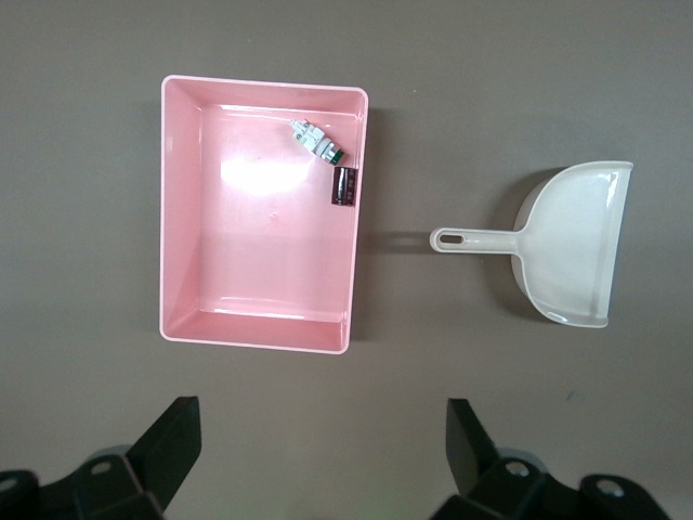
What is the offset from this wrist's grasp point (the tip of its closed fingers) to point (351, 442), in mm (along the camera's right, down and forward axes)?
(13, 215, 488)

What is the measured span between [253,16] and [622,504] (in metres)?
0.633

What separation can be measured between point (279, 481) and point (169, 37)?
0.674m

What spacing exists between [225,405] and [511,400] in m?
0.439

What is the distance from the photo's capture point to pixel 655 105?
569 millimetres

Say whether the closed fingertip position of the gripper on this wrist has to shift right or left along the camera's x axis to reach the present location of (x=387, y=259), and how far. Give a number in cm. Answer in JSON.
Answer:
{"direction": "right", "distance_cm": 6.4}

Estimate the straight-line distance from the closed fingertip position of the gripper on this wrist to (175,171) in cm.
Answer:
44.9

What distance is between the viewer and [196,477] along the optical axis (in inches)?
26.22

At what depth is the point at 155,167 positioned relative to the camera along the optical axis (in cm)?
59.0

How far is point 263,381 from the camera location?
639 mm

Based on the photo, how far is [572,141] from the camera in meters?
0.578

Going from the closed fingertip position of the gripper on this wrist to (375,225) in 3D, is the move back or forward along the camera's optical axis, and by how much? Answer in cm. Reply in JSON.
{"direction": "forward", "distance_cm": 43.6}

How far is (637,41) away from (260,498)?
86.4cm

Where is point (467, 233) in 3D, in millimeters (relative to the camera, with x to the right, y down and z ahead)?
(158, -42, 563)

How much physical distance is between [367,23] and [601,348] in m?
0.574

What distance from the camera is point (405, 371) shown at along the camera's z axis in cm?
63.4

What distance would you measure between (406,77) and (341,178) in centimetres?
16.6

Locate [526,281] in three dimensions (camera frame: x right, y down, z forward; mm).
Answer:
(243, 23, 576)

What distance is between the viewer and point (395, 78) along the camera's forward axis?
1.864 feet

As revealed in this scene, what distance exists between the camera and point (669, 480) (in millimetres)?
657

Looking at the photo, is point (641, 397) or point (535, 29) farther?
point (641, 397)

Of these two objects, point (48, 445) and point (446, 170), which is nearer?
point (446, 170)

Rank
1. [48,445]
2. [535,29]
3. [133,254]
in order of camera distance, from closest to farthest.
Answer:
[535,29], [133,254], [48,445]

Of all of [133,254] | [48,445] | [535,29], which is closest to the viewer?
[535,29]

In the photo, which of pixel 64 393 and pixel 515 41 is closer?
pixel 515 41

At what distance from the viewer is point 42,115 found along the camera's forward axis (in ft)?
1.906

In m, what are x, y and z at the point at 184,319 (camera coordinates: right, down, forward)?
(-0.228, 0.075, 0.577)
